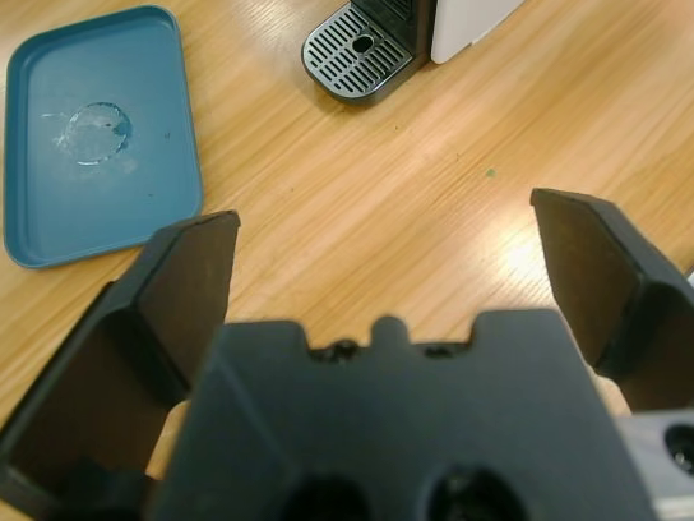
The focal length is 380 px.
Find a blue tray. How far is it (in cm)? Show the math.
Location: (101, 166)
Edge pixels: (5, 149), (190, 122)
Size in the image = √((190 − 5)² + (149 − 122)²) = 187 px
Actual size ≈ 16.9 cm
Depth = focal length × actual size ÷ size in the image = 380 × 16.9 ÷ 187 = 34.3 cm
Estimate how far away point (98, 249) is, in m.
0.313
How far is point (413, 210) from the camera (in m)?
0.323
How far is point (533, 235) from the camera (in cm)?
31.6
